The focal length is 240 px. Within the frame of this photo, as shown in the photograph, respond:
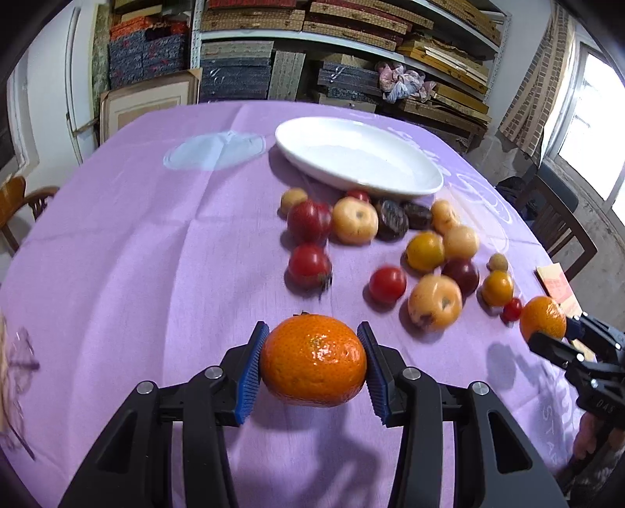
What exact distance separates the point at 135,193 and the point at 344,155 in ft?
1.01

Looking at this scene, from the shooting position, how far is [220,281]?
178mm

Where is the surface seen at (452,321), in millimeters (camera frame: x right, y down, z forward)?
(105, 42, 158)

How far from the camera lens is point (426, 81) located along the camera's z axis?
3.513 feet

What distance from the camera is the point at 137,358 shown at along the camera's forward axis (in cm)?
12.4

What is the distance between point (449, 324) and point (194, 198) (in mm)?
278

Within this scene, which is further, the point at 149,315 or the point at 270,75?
the point at 270,75

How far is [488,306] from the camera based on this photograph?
20.8 cm

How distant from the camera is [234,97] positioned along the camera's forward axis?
106.5 cm

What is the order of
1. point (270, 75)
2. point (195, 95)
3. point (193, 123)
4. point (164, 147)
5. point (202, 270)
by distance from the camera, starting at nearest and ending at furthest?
point (202, 270)
point (164, 147)
point (193, 123)
point (195, 95)
point (270, 75)

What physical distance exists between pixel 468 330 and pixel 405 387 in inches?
6.37

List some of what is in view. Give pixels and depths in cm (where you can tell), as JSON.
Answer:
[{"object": "tangerine", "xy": [313, 360], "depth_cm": 8.1}, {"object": "empty white oval plate", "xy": [422, 188]}]

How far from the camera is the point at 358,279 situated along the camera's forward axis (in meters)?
0.20

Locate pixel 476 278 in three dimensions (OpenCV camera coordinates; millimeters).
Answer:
(151, 11, 187)

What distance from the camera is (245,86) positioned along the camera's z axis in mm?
1031

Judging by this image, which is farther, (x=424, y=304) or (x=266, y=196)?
(x=266, y=196)

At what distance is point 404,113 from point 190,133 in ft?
4.32

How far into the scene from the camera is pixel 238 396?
0.225ft
